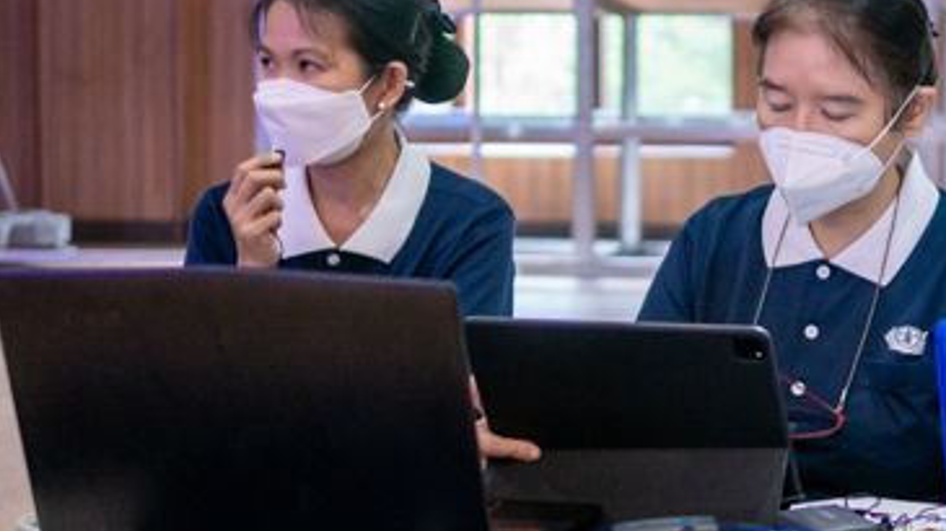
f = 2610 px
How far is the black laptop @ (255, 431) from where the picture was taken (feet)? 6.1 feet.
